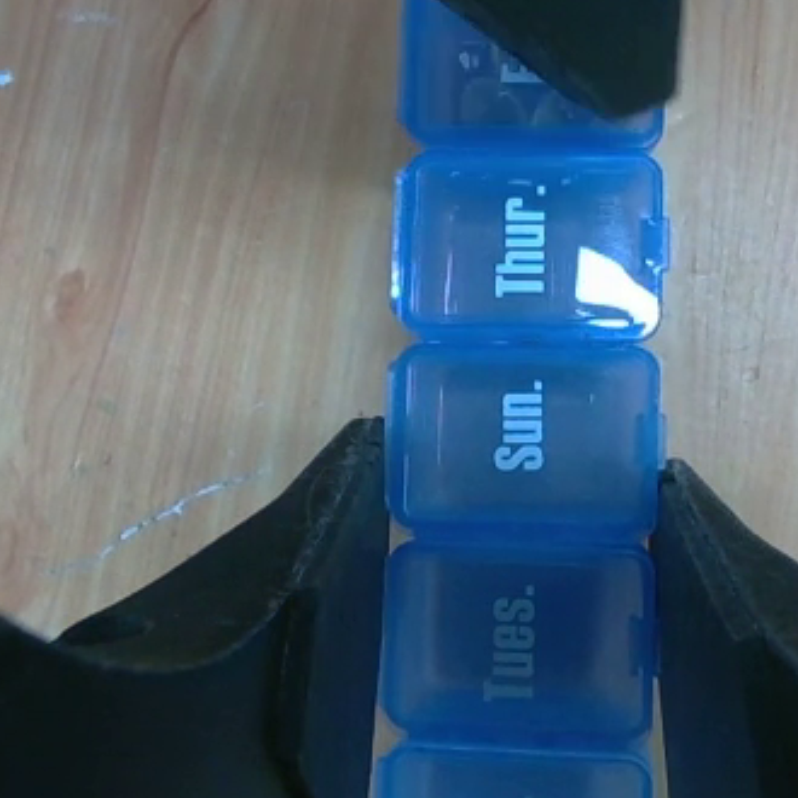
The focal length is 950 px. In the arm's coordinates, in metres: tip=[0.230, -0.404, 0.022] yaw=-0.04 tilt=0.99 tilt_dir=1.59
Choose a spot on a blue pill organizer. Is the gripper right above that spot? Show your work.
Blue pill organizer: pixel (530, 443)
Going straight down, the gripper lands at: (537, 467)
Gap right in the image: about 0.001 m
Gap up in the image: about 0.003 m
Image right, in the arm's axes = (cos(yaw), sin(yaw)) = (cos(-0.04), sin(-0.04)) = (0.999, -0.040)
Image up, in the arm's axes = (-sin(yaw), cos(yaw)) = (0.040, 0.999)
Move = gap right * image right + gap up * image up = 0.001 * (0.999, -0.040) + 0.003 * (0.040, 0.999) = (0.001, 0.003) m
Target = tip + move = (0.230, -0.404) + (0.001, 0.003) = (0.231, -0.401) m
Distance to move = sqrt(0.001^2 + 0.003^2) = 0.003 m
Lined up (within 0.02 m)? 0.003 < 0.02, so yes
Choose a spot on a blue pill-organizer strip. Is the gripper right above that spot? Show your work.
Blue pill-organizer strip: pixel (530, 209)
Going straight down, the gripper lands at: (537, 467)
Gap right in the image: about 0.000 m
Gap up in the image: about 0.036 m
Image right, in the arm's axes = (cos(yaw), sin(yaw)) = (cos(-0.04), sin(-0.04)) = (0.999, -0.040)
Image up, in the arm's axes = (-sin(yaw), cos(yaw)) = (0.040, 0.999)
Move = gap right * image right + gap up * image up = 0.000 * (0.999, -0.040) + 0.036 * (0.040, 0.999) = (0.001, 0.036) m
Target = tip + move = (0.230, -0.404) + (0.001, 0.036) = (0.231, -0.368) m
Distance to move = sqrt(0.001^2 + 0.036^2) = 0.036 m
Lined up (within 0.02 m)? 0.036 >= 0.02, so no
